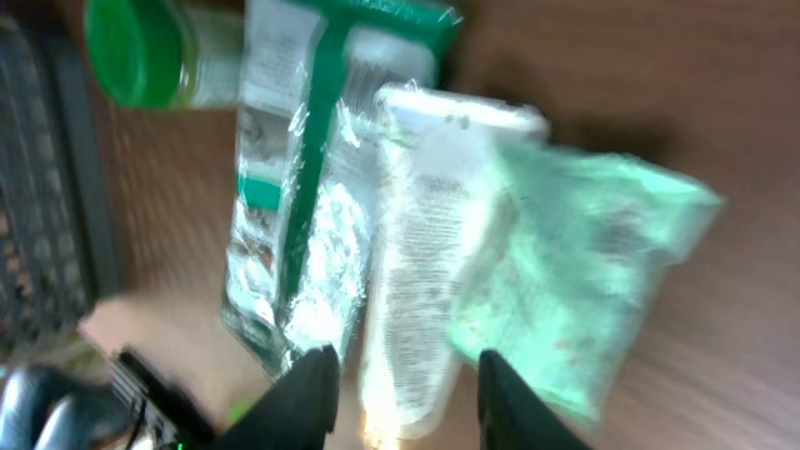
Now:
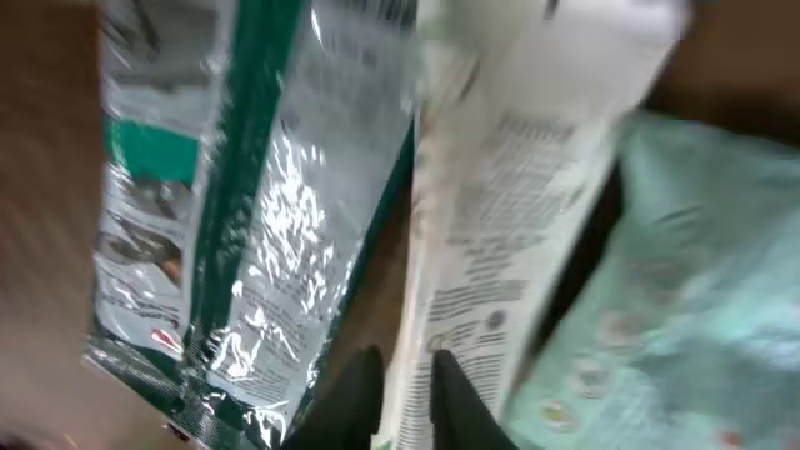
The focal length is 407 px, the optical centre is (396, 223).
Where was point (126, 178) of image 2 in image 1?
[245, 206]
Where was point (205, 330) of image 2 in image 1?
[285, 303]
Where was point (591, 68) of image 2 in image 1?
[466, 148]
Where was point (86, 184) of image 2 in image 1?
[225, 209]
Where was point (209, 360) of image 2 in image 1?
[286, 322]
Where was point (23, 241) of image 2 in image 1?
[189, 245]
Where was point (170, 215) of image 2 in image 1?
[266, 228]
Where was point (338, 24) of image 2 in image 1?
[349, 124]
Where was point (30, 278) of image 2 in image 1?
[191, 268]
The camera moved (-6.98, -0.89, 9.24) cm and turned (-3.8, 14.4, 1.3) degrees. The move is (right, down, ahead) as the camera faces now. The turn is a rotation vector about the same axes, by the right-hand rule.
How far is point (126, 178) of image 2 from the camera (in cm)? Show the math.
Same point in image 1: (245, 206)
Lens distortion: small
Corrected for the turn = (245, 206) rotated by (3.8, -14.4, -1.3) degrees = (112, 180)
Shift in x = 112 − 126 = -14 px
Pixels from centre = 112 − 396 = -284 px
Depth = (focal length × move right − pixels from centre × move ahead) / shift = (407 × (-6.98) − (-284) × 9.24) / (-14) = (-2840.86 − (-2624.16)) / (-14) = -216.7 / (-14) = 15.5 cm
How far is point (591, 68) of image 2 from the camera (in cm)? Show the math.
Same point in image 1: (466, 148)
Lens distortion: small
Corrected for the turn = (466, 148) rotated by (3.8, -14.4, -1.3) degrees = (361, 120)
Shift in x = 361 − 591 = -230 px
Pixels from centre = 361 − 396 = -35 px
Depth = (focal length × move right − pixels from centre × move ahead) / shift = (407 × (-6.98) − (-35) × 9.24) / (-230) = (-2840.86 − (-323.4)) / (-230) = -2517.46 / (-230) = 10.9 cm
